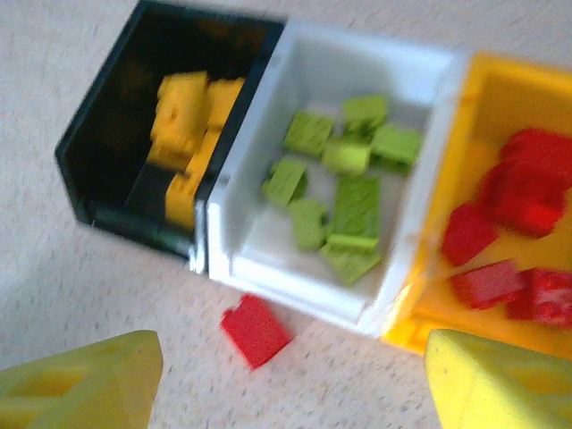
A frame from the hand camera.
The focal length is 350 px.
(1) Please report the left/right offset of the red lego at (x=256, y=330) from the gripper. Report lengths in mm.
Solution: left 22mm
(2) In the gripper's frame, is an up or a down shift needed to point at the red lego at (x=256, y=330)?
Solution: down
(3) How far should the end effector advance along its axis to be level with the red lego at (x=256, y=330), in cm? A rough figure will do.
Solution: 11cm
